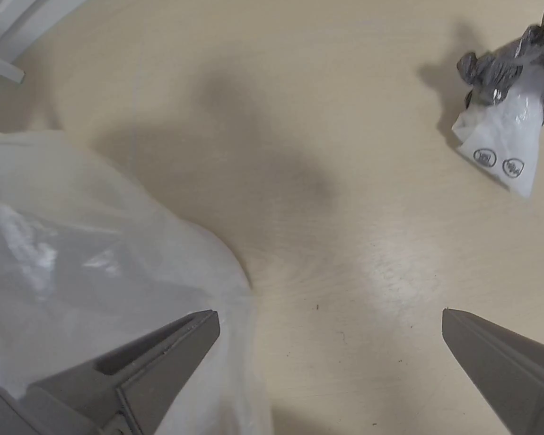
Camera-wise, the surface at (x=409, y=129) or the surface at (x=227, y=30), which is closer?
The surface at (x=409, y=129).
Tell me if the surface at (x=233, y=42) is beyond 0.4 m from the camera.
No.
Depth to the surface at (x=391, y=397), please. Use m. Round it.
About 0.24 m.
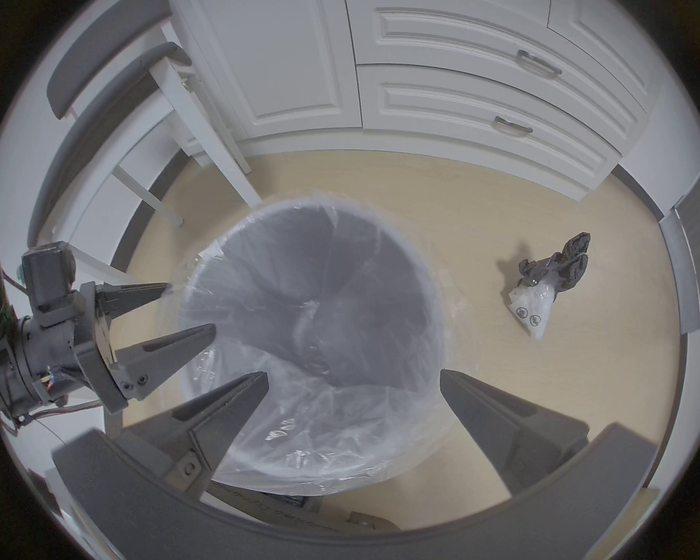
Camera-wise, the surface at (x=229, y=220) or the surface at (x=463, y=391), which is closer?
The surface at (x=463, y=391).
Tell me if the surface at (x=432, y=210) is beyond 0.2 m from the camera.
Yes.
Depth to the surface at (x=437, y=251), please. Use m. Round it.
About 0.39 m.
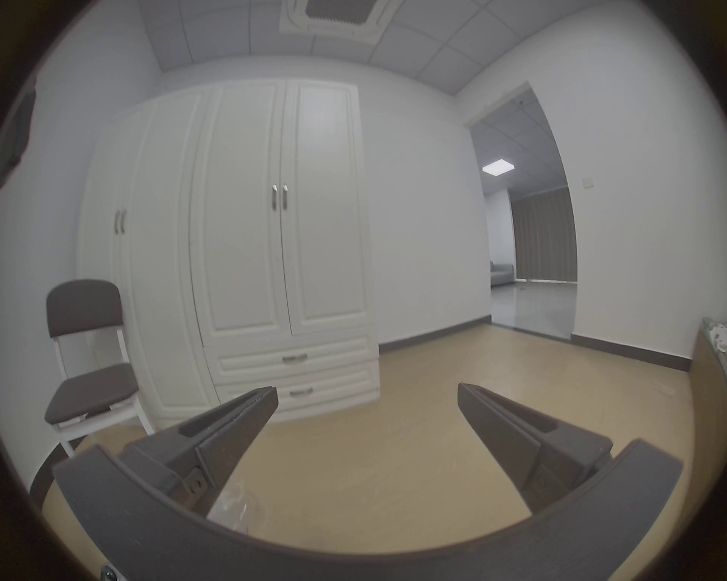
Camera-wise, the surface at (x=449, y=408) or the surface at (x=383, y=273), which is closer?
The surface at (x=449, y=408).
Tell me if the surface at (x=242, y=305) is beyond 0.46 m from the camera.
Yes.
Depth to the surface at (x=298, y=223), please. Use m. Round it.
About 0.78 m.
